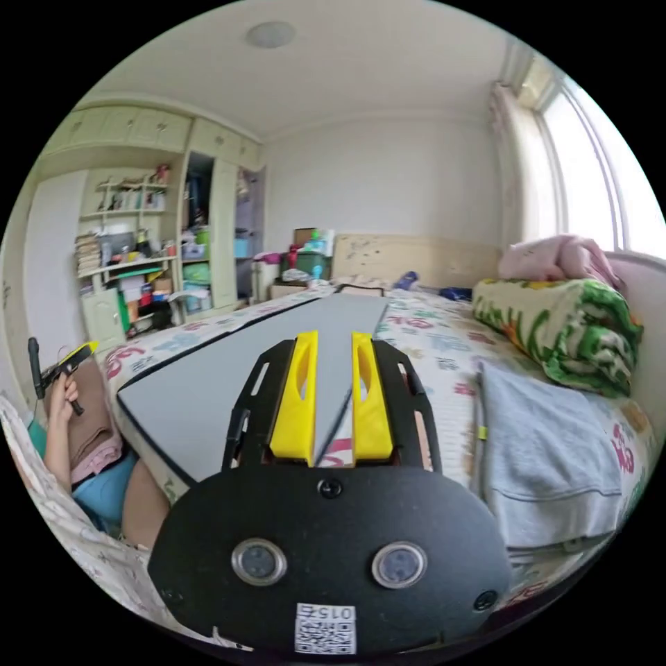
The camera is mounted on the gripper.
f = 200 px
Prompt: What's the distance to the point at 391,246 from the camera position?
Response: 2.22 meters

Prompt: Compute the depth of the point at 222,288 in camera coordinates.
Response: 2.64 meters

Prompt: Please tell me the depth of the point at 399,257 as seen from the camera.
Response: 2.22 meters

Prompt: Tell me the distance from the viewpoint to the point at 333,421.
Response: 0.30 meters

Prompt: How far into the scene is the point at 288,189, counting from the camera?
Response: 2.48 meters

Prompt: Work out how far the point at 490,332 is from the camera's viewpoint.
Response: 0.81 meters

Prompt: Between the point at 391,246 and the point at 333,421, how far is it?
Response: 2.43 meters

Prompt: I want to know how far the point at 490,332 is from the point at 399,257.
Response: 1.72 meters

